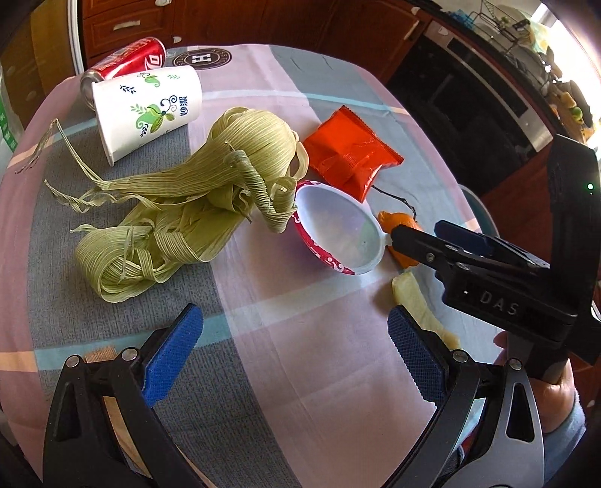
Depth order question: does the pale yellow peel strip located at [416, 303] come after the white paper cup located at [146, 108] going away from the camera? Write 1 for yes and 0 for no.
1
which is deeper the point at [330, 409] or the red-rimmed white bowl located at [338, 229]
red-rimmed white bowl located at [338, 229]
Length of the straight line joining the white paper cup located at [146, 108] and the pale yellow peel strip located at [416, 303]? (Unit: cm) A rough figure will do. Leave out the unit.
24
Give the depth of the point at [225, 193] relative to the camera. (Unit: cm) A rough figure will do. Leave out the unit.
13
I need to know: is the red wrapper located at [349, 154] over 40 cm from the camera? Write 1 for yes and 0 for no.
0
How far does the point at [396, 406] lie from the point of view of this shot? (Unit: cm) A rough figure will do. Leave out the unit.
13
